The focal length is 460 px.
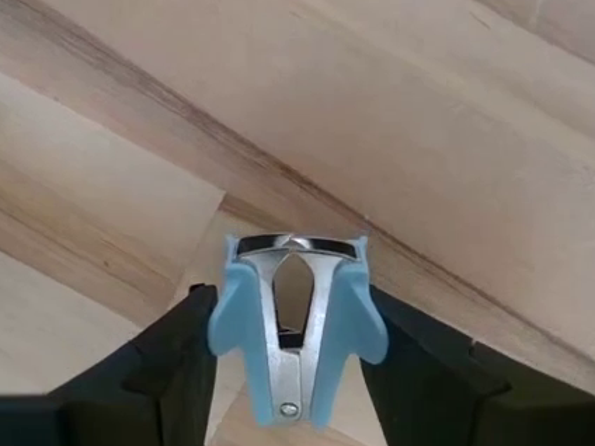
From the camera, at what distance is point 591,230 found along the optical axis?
12.1 cm

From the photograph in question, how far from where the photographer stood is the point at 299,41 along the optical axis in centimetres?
10.9

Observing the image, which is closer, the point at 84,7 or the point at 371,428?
the point at 84,7

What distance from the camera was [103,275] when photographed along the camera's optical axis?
0.12 meters

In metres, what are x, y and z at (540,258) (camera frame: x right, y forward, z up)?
(0.061, 0.122, -0.009)

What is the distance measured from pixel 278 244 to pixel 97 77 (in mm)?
63

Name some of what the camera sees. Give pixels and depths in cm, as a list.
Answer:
- blue staple remover [289, 321]: 10.8 cm

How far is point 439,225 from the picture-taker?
119 mm

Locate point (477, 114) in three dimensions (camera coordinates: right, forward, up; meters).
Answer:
(0.042, 0.114, 0.026)

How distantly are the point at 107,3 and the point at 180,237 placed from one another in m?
0.06

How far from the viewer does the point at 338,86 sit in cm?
11.1

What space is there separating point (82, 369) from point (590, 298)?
14.1 cm

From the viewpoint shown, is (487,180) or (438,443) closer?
(438,443)

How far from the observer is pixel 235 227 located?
11.8 centimetres

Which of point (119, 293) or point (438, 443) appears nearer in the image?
point (438, 443)

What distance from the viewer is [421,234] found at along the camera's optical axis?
12.0cm

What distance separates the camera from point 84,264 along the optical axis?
0.393 feet

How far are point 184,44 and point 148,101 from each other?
17mm
